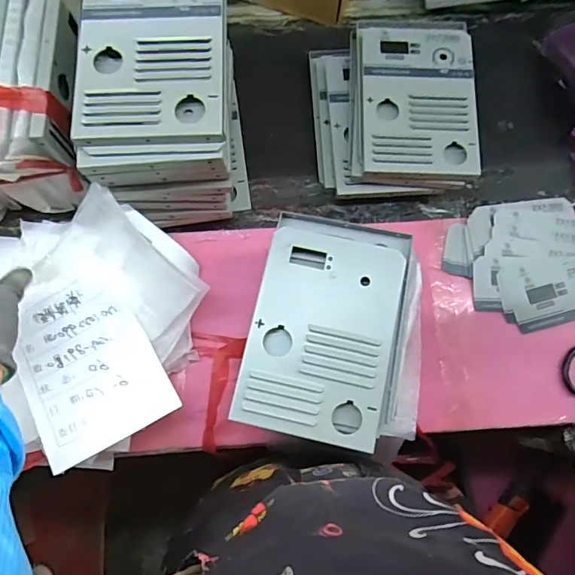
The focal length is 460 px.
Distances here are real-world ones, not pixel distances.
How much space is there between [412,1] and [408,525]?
777 mm

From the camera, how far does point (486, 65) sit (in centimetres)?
73.1

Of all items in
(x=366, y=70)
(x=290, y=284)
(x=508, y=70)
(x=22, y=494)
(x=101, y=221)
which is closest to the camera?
(x=290, y=284)

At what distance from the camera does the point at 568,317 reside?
0.620 meters

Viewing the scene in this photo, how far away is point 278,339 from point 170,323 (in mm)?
150

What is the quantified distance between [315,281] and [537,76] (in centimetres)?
53.5

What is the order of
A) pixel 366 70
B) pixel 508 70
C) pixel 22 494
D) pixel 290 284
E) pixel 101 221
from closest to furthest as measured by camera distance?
pixel 290 284, pixel 101 221, pixel 366 70, pixel 508 70, pixel 22 494

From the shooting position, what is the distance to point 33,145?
1.695 ft

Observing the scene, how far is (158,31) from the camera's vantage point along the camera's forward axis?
1.608 feet

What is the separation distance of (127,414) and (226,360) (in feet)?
0.405

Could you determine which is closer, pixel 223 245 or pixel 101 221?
pixel 101 221

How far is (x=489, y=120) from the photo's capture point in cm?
70.9

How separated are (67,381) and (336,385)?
0.305 metres

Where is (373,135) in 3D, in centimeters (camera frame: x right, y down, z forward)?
(11.2, -19.7, 59.6)

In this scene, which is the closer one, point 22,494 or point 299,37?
point 299,37

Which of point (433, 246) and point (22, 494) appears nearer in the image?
point (433, 246)

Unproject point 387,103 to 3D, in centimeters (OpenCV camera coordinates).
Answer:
(13.4, -24.6, 61.5)

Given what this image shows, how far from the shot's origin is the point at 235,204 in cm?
63.7

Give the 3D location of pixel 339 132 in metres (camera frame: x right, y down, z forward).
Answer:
(0.073, -0.219, 0.648)

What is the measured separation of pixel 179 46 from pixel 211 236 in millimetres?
238

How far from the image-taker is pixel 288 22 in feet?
2.444

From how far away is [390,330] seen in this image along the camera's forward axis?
485mm

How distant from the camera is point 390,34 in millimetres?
641
